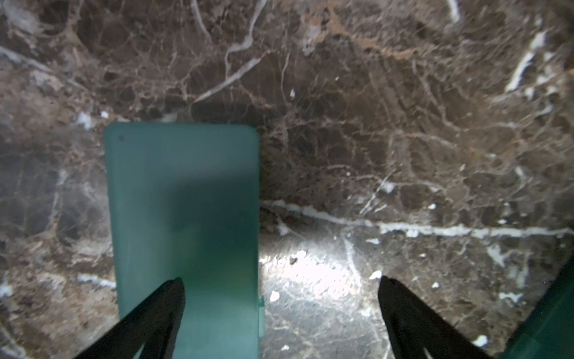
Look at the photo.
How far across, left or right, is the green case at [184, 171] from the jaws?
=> left 4 centimetres
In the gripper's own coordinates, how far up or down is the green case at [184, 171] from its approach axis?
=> up 5 centimetres
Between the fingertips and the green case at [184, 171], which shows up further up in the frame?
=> the green case at [184, 171]
